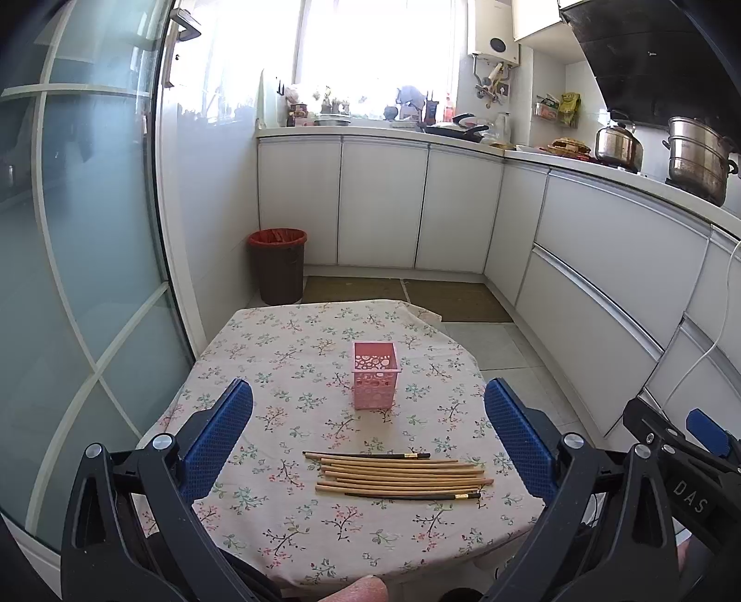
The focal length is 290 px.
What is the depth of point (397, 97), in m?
1.30
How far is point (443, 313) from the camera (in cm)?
129.2
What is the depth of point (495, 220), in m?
1.36
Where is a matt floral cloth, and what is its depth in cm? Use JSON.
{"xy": [263, 511], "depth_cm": 29.5}
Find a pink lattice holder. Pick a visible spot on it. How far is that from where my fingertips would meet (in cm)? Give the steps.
Where the fingertips would meet: pixel (370, 377), depth ~ 13.1 cm
Pink lattice holder: pixel (382, 385), depth ~ 45.1 cm
Ahead = object depth - fingertip depth = 45.1 - 13.1 = 32.0 cm
Right of the fingertips ~ 1.9 cm
Down from the fingertips ~ 9.9 cm
Total distance = sqrt(ahead**2 + right**2 + down**2) = sqrt(32.0**2 + 1.9**2 + 9.9**2) = 33.6 cm
